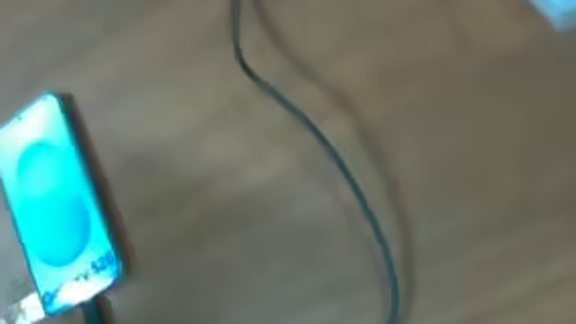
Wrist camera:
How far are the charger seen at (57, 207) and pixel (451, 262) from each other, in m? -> 0.268 metres
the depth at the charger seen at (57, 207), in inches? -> 18.0 inches
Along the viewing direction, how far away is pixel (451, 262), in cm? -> 35.3 centimetres
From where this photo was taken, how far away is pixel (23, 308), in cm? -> 46.1 centimetres
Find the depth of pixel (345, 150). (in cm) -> 39.1 centimetres
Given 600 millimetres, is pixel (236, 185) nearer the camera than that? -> Yes
